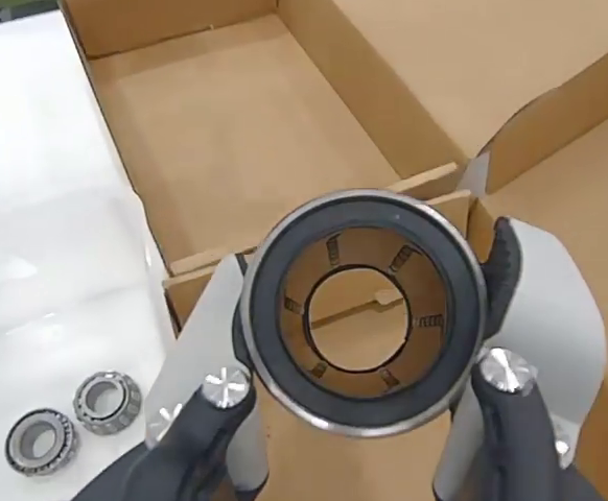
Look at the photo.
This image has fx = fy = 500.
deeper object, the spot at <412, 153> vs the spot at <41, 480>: The spot at <412, 153>
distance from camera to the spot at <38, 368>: 33.3 centimetres
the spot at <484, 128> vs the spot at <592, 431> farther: The spot at <484, 128>
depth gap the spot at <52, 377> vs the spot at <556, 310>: 24.0 centimetres
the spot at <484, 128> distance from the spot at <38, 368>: 34.0 centimetres
